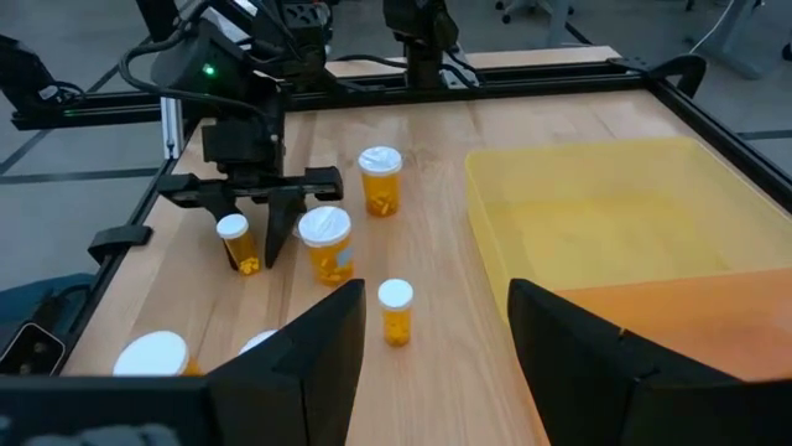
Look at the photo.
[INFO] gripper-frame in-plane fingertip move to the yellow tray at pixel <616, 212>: right by 0.233 m and down by 0.087 m
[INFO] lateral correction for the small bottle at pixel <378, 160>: left by 0.032 m
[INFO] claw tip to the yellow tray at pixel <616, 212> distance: 0.409 m
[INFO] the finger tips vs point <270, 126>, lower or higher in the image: lower
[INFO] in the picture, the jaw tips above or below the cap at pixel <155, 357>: above
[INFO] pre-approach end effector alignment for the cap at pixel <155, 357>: left by 0.173 m and down by 0.120 m
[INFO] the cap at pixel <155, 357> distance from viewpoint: 0.266 m
